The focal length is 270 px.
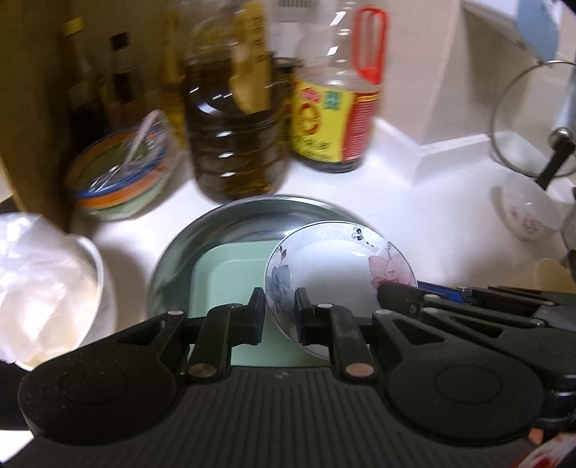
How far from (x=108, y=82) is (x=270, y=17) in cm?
26.5

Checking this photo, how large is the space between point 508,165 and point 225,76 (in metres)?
0.592

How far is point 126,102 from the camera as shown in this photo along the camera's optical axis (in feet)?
1.107

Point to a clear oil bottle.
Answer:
[234,137]

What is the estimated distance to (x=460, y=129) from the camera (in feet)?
1.099

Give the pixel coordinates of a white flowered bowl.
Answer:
[525, 212]

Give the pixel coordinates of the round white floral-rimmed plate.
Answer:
[338,277]

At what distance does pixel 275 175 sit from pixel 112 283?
0.704ft

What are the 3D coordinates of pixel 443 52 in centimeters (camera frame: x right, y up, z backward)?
(18.7, 20.7, -21.6)

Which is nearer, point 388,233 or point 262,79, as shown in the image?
point 262,79

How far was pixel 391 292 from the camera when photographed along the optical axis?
16.3 centimetres

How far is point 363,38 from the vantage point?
0.753 ft

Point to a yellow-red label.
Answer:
(335,122)

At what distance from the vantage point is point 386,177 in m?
0.353

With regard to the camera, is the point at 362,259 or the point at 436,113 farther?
the point at 436,113

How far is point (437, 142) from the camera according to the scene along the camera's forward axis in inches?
12.90

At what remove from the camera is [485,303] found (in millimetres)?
124

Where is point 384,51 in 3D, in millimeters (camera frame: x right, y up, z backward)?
(117, 205, -239)

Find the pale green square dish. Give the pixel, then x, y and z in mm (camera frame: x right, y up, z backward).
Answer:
[230, 284], at (-45, -45, -235)

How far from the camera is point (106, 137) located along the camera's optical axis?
0.988 ft

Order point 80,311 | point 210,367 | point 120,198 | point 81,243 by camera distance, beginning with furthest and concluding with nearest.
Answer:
point 120,198 → point 81,243 → point 80,311 → point 210,367

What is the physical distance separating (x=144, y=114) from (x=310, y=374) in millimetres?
443

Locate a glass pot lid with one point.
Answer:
[529, 118]
